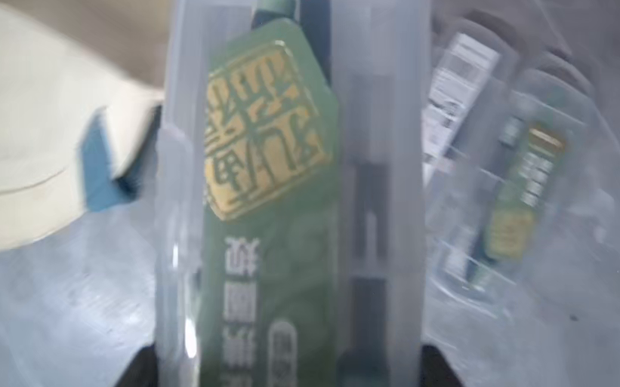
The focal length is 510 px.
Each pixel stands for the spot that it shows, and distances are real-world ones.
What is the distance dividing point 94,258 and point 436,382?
0.309 meters

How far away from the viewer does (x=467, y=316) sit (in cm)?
31.6

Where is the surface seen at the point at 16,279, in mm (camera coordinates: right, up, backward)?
(-203, -54, -350)

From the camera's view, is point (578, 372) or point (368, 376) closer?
point (368, 376)

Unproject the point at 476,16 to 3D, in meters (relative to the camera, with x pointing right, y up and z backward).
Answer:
(0.102, 0.102, -0.308)

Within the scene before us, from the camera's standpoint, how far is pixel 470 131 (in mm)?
301

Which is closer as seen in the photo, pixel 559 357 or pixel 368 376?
pixel 368 376

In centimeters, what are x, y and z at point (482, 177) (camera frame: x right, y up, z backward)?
(10.0, 1.2, -31.1)

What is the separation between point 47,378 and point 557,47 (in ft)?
1.232

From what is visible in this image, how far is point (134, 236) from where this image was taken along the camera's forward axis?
33.9 centimetres

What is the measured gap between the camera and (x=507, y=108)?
1.011 feet

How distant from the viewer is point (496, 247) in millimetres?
312

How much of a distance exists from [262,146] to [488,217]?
26.2cm

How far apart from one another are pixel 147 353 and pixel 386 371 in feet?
0.121

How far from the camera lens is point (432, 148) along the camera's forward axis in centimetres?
29.8

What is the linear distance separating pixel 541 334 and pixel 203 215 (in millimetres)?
284

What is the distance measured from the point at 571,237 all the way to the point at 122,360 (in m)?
0.279

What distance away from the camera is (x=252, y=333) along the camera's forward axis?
0.245 feet

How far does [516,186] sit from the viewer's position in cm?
30.9

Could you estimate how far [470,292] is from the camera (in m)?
0.315
